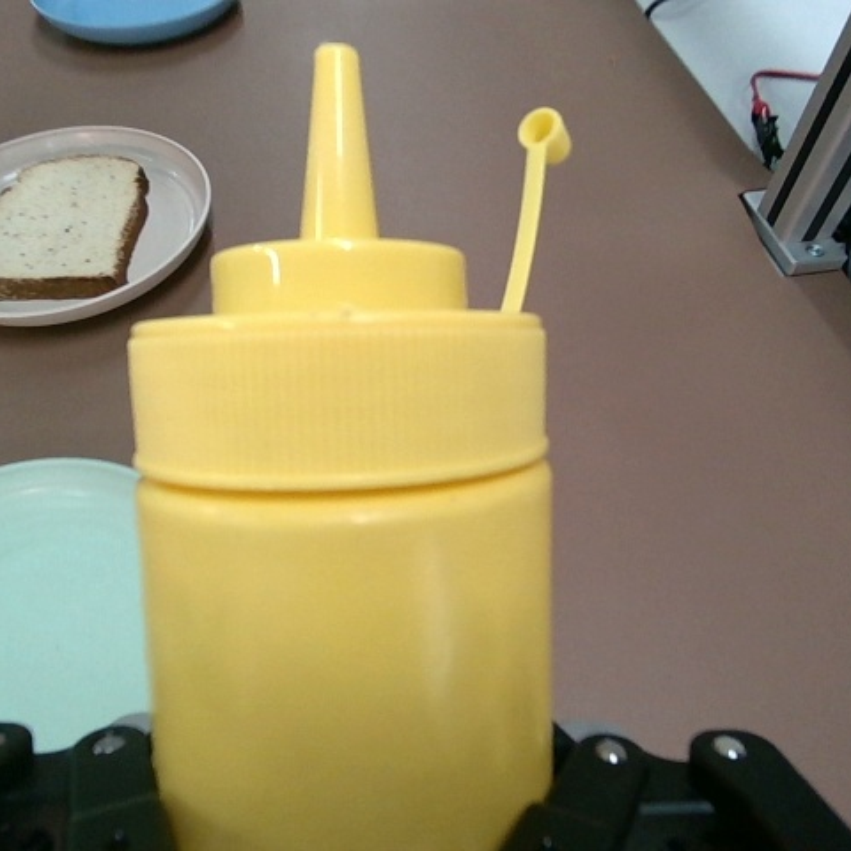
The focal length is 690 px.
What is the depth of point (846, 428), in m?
0.383
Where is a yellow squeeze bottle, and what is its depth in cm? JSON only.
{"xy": [344, 509], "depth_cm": 6.9}
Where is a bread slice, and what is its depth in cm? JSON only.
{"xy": [57, 234], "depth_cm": 45.0}
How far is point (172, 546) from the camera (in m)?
0.074
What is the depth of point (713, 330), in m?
0.426
